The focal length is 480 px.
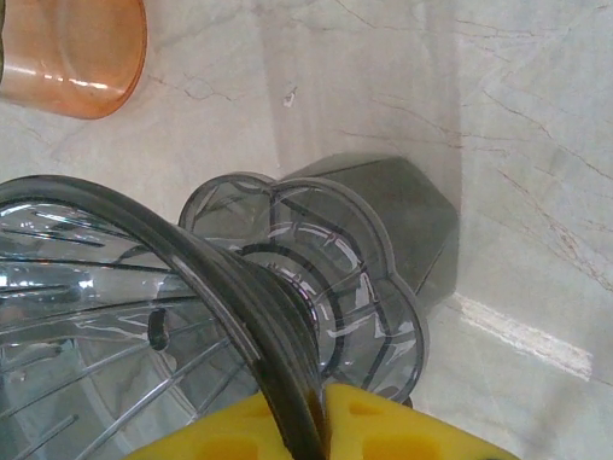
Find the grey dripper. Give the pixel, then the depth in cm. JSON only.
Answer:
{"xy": [103, 329], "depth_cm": 13.8}

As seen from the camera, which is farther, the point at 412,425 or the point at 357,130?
the point at 357,130

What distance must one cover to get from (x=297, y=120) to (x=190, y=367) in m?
0.14

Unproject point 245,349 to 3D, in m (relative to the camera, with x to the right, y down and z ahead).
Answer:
(-0.009, 0.017, 0.068)

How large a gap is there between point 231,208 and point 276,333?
0.10 metres

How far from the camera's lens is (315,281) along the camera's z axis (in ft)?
0.51

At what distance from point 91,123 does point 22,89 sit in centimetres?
9.4

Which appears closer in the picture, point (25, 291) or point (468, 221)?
point (25, 291)

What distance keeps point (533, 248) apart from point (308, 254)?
0.11 metres

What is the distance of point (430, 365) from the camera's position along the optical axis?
24.2 centimetres

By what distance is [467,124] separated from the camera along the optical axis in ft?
0.68

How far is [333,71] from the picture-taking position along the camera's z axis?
230 mm

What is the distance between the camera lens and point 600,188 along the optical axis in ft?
0.62

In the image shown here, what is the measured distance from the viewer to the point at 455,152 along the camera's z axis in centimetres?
21.2

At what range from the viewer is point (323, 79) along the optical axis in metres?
0.23

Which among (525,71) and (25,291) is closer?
(25,291)

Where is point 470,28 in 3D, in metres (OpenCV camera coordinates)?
(0.068, -0.084, 0.198)

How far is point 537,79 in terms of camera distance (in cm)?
19.0
